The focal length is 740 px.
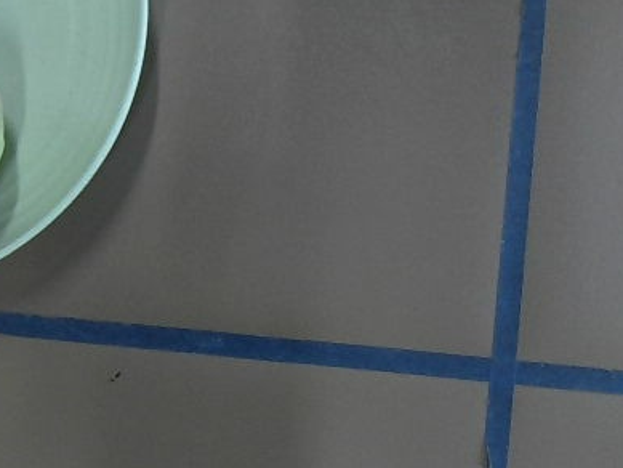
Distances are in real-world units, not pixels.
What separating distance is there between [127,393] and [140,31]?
147 mm

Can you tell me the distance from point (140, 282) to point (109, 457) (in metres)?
0.074

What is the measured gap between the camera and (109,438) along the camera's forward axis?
30.7cm

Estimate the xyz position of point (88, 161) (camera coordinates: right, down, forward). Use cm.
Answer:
(-8.6, -2.8, 28.8)

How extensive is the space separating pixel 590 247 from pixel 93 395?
0.215 meters

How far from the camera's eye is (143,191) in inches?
12.36

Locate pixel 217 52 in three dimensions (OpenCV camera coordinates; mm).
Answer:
(-40, -77, 317)

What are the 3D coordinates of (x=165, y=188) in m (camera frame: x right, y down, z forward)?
(-0.062, -0.019, 0.314)

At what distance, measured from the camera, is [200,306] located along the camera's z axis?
0.310 meters

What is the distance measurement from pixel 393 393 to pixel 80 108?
6.79 inches

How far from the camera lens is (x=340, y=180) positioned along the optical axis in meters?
0.311

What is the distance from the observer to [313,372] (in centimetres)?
30.6

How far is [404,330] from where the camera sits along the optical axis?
30.5 cm

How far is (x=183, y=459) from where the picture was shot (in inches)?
12.02

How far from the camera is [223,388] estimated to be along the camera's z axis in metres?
0.307

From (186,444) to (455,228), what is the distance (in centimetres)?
14.3

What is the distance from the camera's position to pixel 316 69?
0.314 m

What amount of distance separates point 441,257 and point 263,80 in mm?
105
